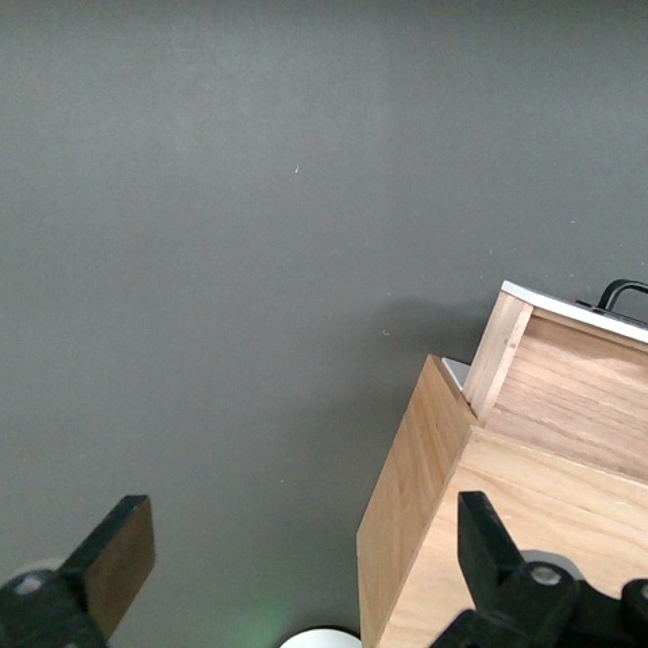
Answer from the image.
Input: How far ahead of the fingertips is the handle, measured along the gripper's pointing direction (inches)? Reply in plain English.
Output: Looks like 11.5 in.
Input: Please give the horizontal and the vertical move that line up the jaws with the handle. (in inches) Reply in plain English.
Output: About 9.7 in to the right and 2.8 in up.
